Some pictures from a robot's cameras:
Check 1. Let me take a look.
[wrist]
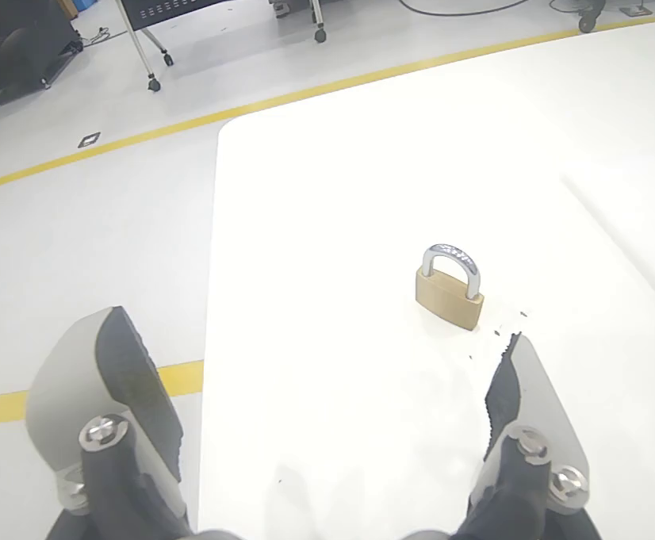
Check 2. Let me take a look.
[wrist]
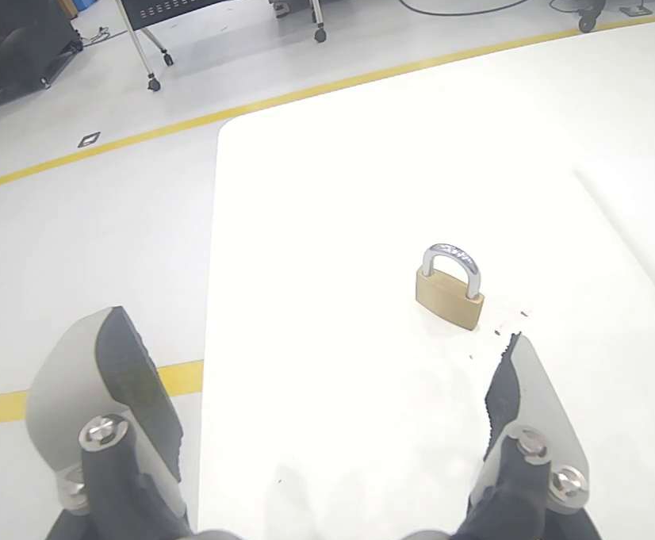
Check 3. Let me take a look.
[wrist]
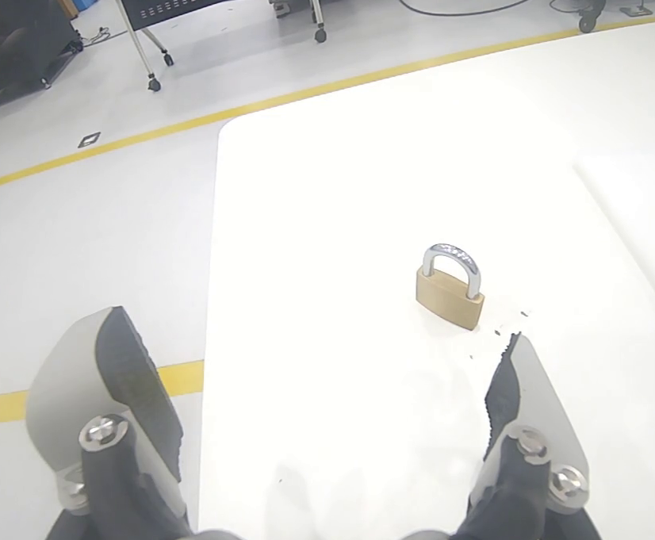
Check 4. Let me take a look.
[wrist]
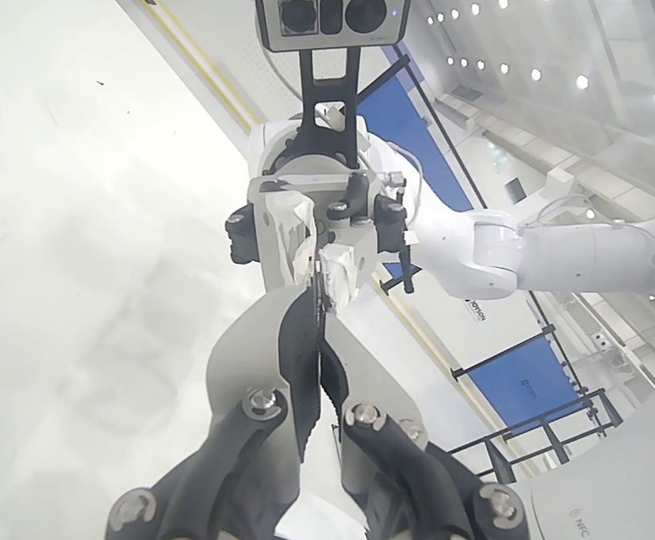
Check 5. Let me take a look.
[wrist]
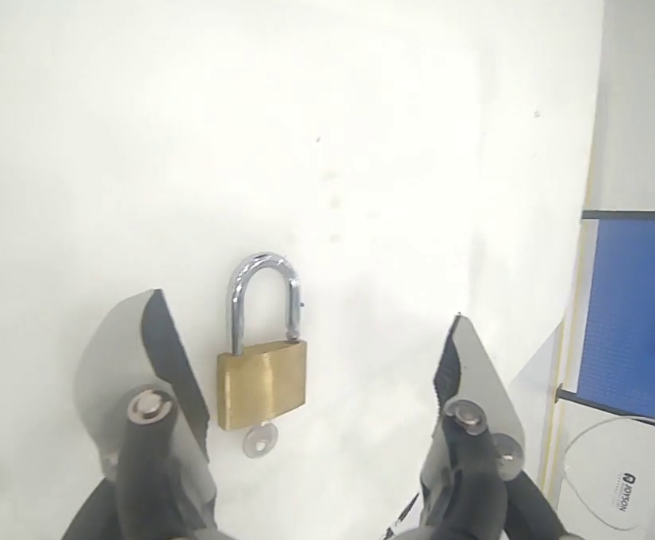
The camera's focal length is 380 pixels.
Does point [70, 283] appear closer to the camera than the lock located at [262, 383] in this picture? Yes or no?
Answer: yes
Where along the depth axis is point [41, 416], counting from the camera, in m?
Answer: 0.117 m
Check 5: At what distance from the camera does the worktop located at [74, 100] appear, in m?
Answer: 0.118 m
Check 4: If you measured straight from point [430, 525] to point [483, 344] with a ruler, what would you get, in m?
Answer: 4.375 m
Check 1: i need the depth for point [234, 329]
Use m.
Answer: 0.282 m
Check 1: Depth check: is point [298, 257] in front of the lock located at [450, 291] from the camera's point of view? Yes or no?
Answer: no
